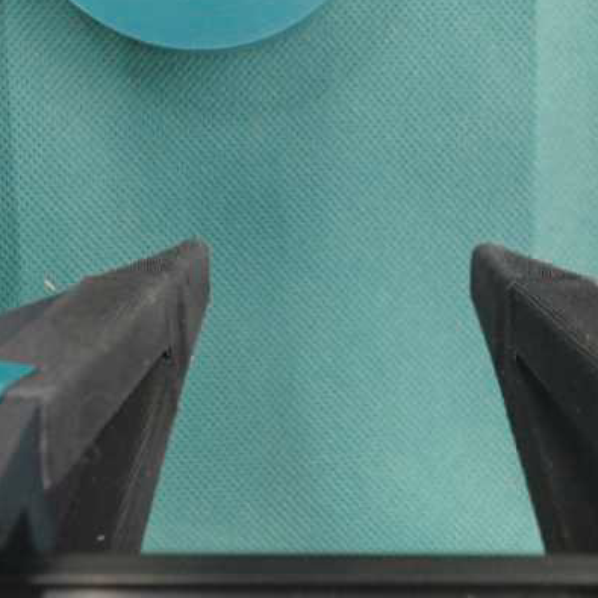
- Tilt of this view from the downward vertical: 10 deg
